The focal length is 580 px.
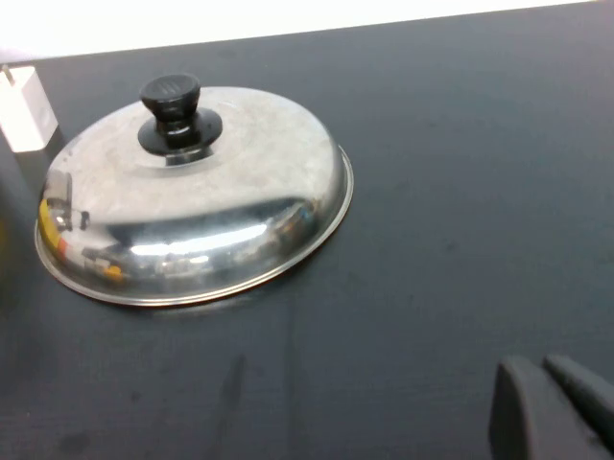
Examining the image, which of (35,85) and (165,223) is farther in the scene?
(35,85)

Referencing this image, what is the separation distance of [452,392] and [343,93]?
0.30m

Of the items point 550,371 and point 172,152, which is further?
point 172,152

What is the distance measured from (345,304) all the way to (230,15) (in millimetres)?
418

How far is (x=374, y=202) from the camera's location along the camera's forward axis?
39.5cm

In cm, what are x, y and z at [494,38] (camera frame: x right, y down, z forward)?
(18.1, -19.5, 56.1)

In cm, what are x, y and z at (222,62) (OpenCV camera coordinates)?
(-8.0, -17.3, 56.3)

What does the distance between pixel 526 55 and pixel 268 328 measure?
0.38 metres

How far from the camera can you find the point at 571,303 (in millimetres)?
321

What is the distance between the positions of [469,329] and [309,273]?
97mm

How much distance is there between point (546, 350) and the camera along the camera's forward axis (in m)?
0.30

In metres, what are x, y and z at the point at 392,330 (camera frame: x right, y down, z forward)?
(0.047, 0.048, 0.315)

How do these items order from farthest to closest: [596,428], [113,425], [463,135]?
[463,135] → [113,425] → [596,428]

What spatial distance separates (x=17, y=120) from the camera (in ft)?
1.48

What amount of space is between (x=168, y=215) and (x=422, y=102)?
9.94 inches

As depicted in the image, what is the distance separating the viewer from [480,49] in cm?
54.8

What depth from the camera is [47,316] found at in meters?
0.34

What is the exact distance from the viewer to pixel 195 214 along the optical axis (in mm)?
336

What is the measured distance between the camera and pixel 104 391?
0.30 m

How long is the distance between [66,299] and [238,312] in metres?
0.10

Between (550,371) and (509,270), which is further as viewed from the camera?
(509,270)

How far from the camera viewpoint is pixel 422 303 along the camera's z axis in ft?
1.08

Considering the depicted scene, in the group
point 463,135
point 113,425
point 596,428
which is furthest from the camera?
point 463,135
